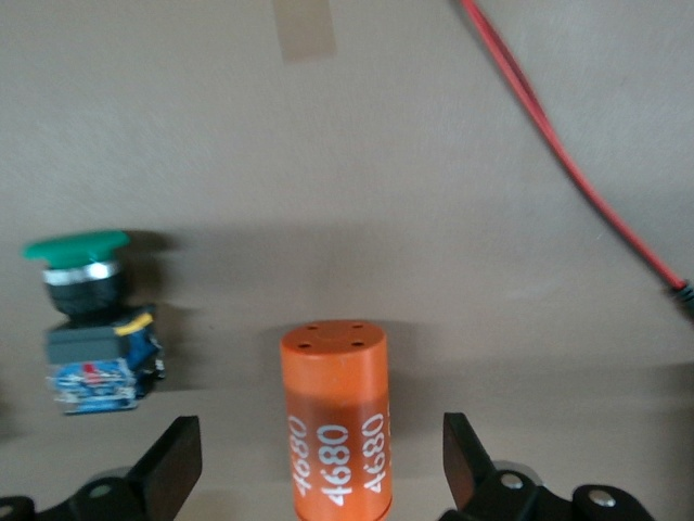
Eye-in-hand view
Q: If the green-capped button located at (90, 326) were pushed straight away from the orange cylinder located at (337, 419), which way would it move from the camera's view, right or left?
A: Left
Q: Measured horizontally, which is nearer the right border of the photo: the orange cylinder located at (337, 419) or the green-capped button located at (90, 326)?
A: The orange cylinder
